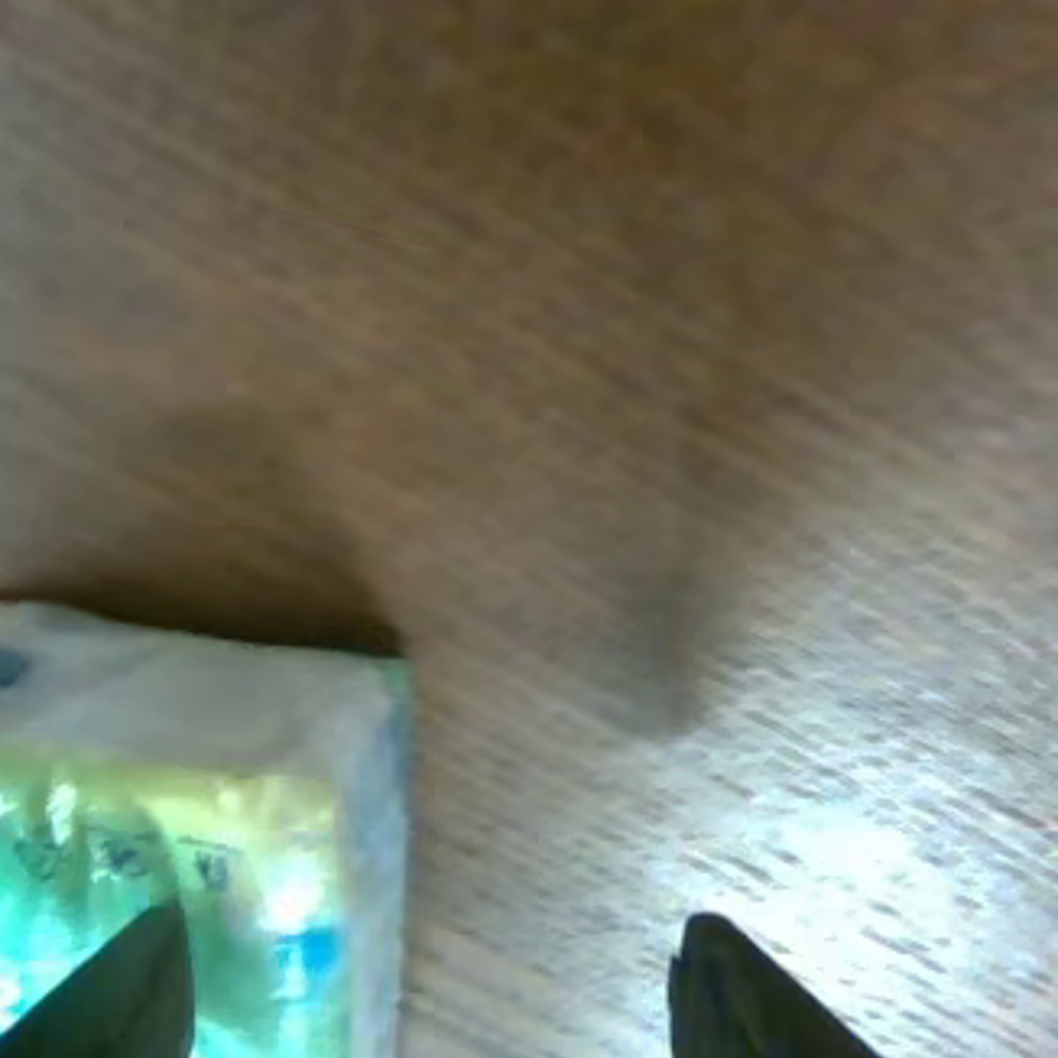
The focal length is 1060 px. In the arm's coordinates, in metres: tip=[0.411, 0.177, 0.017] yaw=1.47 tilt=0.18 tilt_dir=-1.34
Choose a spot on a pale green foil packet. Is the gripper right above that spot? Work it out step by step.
Pale green foil packet: pixel (86, 767)
Going straight down, the gripper lands at: (462, 798)
Offset right in the picture ~ -0.030 m
Offset up in the picture ~ 0.018 m
Picture right, in the arm's axes = (cos(yaw), sin(yaw)) = (cos(1.47), sin(1.47)) = (0.101, 0.995)
Picture up, in the arm's axes = (-sin(yaw), cos(yaw)) = (-0.995, 0.101)
Move = offset right * picture right + offset up * picture up = -0.030 * (0.101, 0.995) + 0.018 * (-0.995, 0.101) = (-0.021, -0.028) m
Goal = tip + move = (0.411, 0.177) + (-0.021, -0.028) = (0.390, 0.149) m
Length of the move = sqrt((-0.021)**2 + (-0.028)**2) = 0.035 m
Lined up (within 0.02 m)? 0.035 >= 0.02, so no
